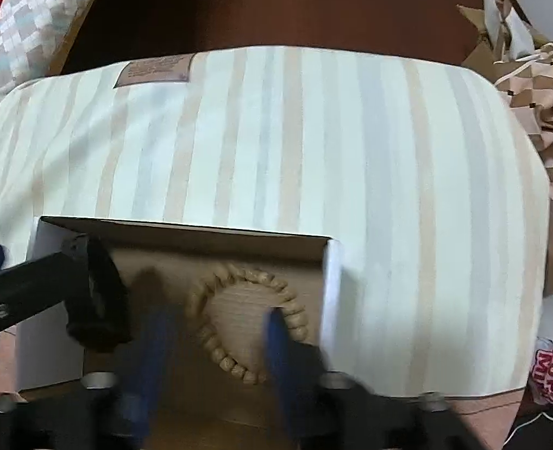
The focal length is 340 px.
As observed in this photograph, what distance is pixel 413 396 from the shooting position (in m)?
0.187

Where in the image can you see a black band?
(105, 296)

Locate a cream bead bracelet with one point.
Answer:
(246, 324)

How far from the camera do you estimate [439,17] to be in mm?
783

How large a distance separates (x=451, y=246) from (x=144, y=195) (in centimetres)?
22.6

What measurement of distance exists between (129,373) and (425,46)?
0.981 m

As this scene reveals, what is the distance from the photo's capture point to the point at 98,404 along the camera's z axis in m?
0.063

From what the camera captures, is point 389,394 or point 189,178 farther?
point 189,178

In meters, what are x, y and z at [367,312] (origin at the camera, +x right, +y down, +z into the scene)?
(0.060, 0.055, 0.205)

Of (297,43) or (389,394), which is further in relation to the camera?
(297,43)

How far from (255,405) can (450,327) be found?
0.139 meters

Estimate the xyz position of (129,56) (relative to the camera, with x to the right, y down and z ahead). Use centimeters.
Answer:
(-43.3, -52.8, 86.6)

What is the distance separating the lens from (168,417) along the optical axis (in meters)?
0.189

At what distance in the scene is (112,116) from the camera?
10.19 inches

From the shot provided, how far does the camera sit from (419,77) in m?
0.233

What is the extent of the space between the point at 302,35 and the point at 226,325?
0.839 metres

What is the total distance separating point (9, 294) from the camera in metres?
0.081

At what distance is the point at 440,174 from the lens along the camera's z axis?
0.216 m

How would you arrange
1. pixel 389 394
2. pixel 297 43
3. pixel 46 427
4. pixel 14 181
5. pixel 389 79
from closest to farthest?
pixel 46 427, pixel 389 394, pixel 389 79, pixel 14 181, pixel 297 43
